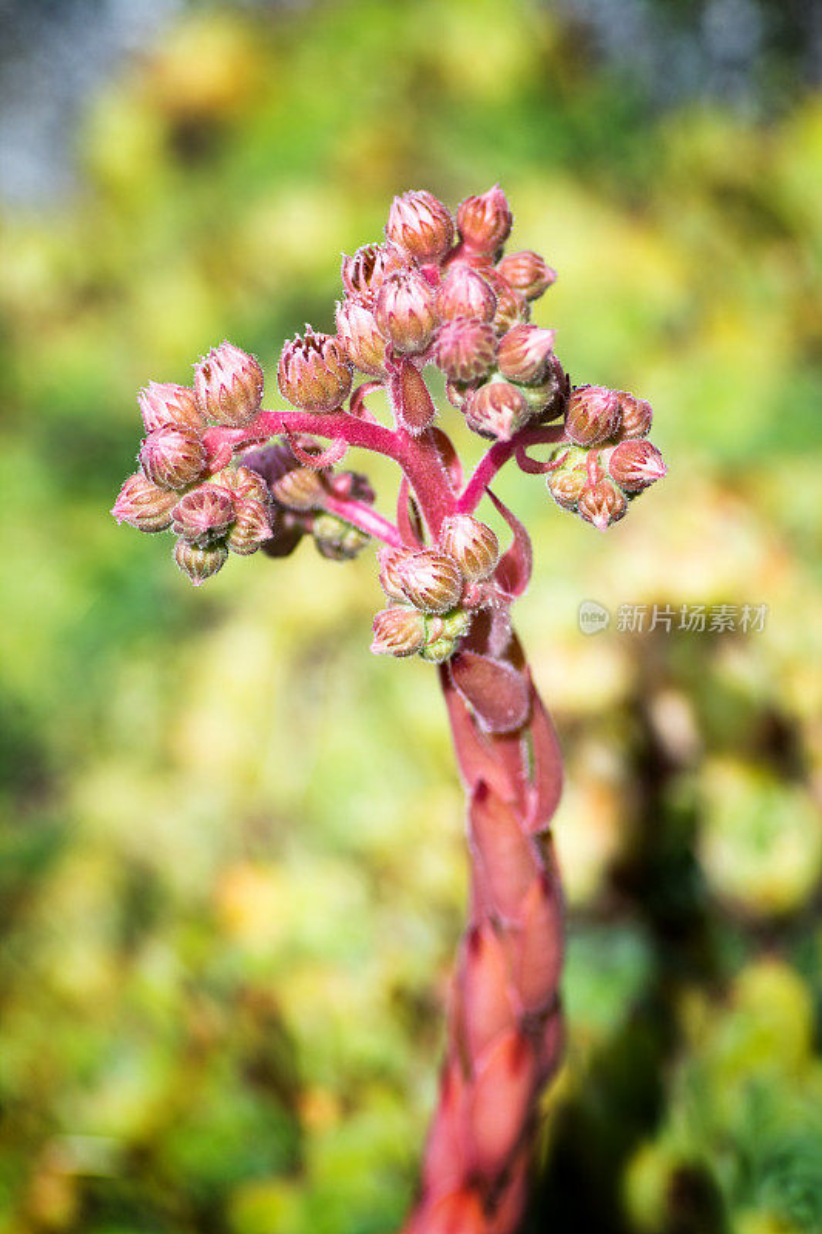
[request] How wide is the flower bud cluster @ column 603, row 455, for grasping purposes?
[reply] 0.5 inches
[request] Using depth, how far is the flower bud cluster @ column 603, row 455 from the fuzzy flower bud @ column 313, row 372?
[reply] 1.1 inches
